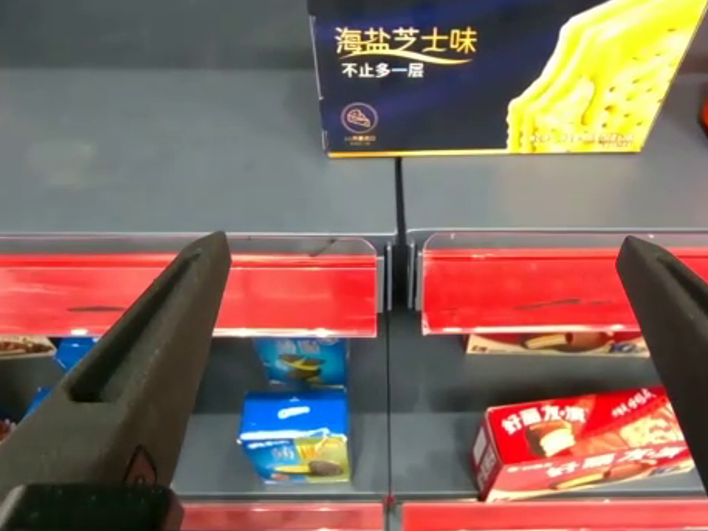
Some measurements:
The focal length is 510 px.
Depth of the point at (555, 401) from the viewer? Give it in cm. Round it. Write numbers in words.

Forty-eight centimetres.

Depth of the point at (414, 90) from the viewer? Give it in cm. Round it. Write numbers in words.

Twenty-three centimetres.

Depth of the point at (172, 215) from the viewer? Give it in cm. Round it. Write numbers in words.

Twenty-four centimetres.

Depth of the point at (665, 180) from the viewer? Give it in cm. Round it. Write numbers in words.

Twenty-four centimetres.

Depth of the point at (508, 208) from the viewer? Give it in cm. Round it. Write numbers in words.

Twenty-three centimetres.

